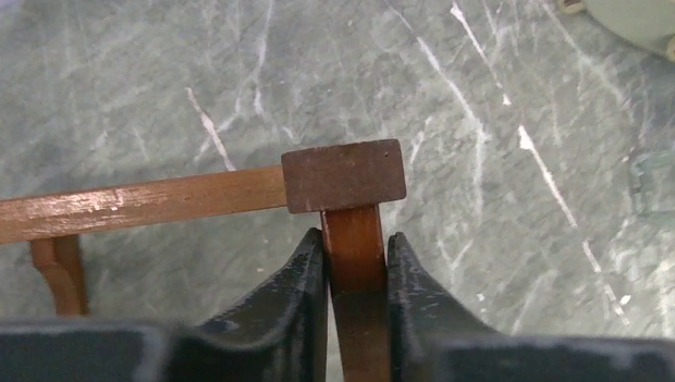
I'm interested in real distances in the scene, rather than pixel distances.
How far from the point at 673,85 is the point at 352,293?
404 millimetres

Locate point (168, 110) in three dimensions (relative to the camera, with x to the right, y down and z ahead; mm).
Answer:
(-131, -63, 381)

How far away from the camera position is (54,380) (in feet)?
0.111

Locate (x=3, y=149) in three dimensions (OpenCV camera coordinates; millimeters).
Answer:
(-253, -32, 382)

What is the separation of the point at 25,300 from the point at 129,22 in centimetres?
22.8

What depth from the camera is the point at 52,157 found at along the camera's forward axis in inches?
15.03

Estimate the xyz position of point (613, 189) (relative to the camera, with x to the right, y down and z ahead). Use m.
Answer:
(0.238, -0.001, 0.381)

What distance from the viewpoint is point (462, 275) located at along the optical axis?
1.253 feet

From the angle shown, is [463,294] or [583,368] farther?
[463,294]

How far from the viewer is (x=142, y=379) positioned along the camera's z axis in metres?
0.034

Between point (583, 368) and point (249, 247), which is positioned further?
point (249, 247)

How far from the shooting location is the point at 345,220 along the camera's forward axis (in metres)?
0.121

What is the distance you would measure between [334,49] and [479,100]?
0.414 feet

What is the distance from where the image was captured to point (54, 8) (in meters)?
0.381

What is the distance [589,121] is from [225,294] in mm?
334

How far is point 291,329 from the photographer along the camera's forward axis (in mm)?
77

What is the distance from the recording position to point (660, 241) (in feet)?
1.252

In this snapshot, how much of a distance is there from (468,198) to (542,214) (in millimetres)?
66

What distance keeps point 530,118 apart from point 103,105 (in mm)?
343

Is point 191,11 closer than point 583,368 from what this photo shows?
No

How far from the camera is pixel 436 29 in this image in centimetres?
38.0
